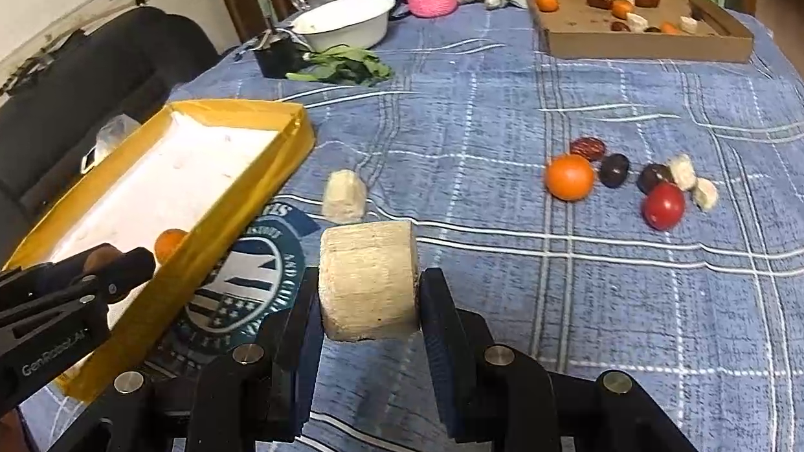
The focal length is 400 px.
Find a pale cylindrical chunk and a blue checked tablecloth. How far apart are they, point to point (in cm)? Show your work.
Pale cylindrical chunk: at (368, 280), depth ≈ 10.4 cm
Blue checked tablecloth: at (597, 326), depth ≈ 17.8 cm
Gap across the image ≈ 13.5 cm
Depth gap = 17.8 − 10.4 = 7.4 cm
Distance = √(gap across the image² + depth gap²) = √(13.5² + 7.4²) = 15.4 cm
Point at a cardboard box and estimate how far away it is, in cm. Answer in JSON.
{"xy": [637, 38], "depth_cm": 34.7}
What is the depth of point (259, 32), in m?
1.525
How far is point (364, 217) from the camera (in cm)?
28.2
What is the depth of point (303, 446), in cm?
16.8
